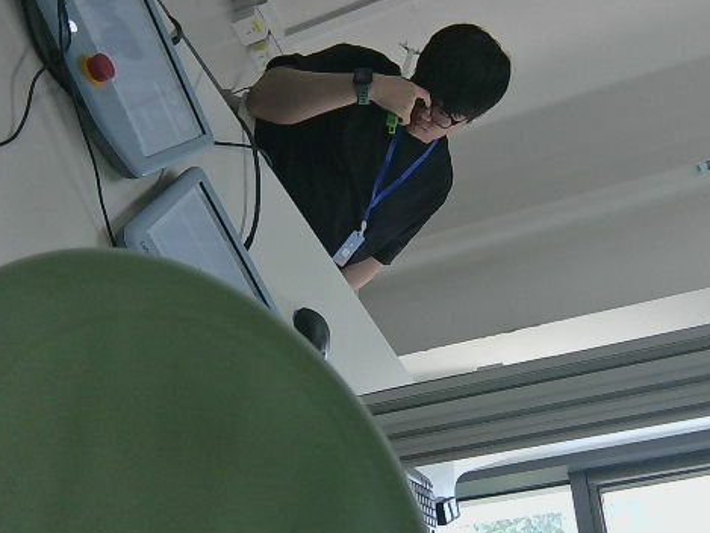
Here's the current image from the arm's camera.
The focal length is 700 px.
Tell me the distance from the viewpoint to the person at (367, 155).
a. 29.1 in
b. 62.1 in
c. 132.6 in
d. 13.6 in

b

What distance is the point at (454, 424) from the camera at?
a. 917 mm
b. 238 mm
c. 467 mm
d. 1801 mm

c

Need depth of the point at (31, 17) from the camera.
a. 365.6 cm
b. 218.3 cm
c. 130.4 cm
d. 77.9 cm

d

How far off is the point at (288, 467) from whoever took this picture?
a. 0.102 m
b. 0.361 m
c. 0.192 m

c

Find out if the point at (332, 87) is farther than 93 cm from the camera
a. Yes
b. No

a

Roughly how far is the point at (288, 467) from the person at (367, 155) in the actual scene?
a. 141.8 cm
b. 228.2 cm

a

